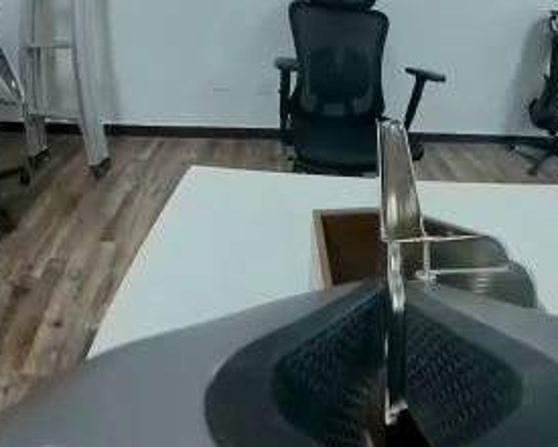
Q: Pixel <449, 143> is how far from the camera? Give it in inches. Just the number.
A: 257.9
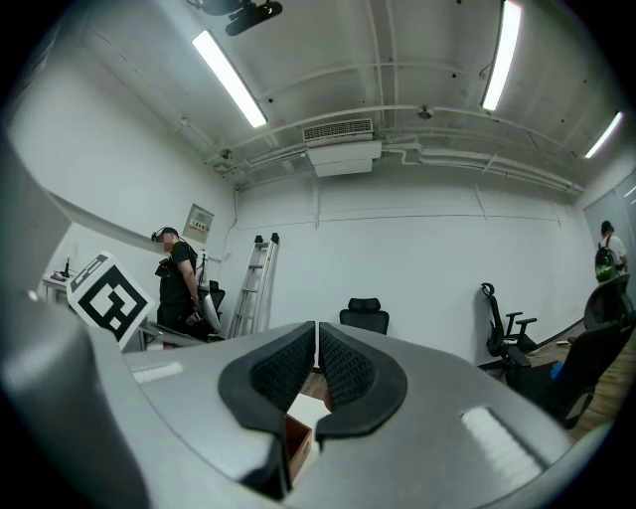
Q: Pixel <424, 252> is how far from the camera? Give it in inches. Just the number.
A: 230.7
